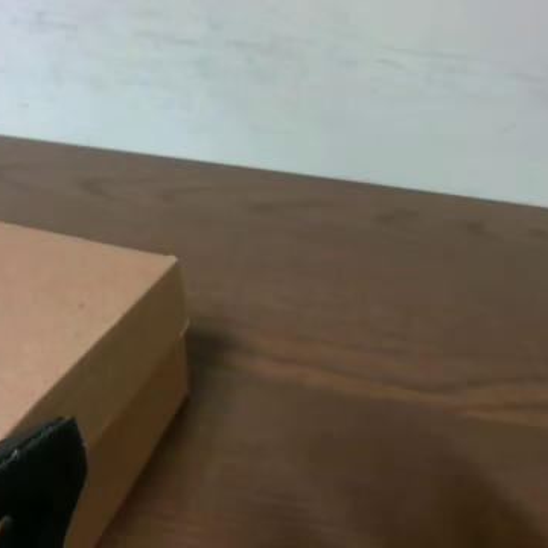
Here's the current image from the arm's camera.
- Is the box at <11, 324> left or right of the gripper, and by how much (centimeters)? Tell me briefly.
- 12.2 centimeters to the left.
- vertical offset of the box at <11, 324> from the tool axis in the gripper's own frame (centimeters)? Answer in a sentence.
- It's 2.9 centimeters down.
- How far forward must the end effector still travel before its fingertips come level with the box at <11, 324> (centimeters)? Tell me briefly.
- 9.5 centimeters in the pointing direction.
